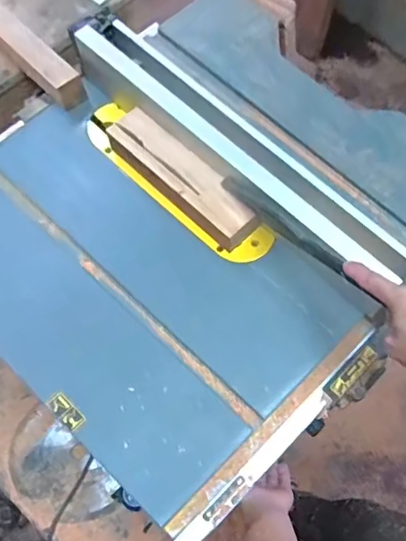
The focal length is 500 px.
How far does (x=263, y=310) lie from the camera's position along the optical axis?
659 millimetres

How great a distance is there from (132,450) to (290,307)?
27.4 centimetres

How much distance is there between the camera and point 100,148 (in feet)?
2.60

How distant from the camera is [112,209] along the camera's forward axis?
742 millimetres

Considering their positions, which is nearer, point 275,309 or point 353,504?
point 275,309

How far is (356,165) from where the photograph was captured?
0.76 metres

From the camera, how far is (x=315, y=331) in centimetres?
63.9

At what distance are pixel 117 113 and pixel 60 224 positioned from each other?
211mm

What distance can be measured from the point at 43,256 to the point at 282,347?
1.143 feet

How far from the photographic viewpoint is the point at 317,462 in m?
1.41

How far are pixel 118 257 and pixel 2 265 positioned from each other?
15.3cm

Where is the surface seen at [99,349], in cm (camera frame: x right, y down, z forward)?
(-13.2, 10.3, 64.3)

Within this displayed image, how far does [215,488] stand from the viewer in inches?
22.41

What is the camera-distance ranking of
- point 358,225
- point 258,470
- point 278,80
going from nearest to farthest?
point 258,470, point 358,225, point 278,80

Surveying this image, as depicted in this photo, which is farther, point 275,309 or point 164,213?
point 164,213

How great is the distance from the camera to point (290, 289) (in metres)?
0.67

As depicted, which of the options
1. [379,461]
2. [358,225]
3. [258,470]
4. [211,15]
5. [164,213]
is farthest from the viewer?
[379,461]

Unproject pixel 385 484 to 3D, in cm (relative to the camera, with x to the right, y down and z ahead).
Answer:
(54.8, 64.1, 138.3)

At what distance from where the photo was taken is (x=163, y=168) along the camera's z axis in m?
0.72

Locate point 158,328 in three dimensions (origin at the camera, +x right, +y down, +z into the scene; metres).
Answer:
(-0.057, 0.079, 0.659)

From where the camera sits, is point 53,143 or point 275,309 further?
point 53,143

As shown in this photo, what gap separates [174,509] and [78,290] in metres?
0.31

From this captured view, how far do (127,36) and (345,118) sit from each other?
346mm
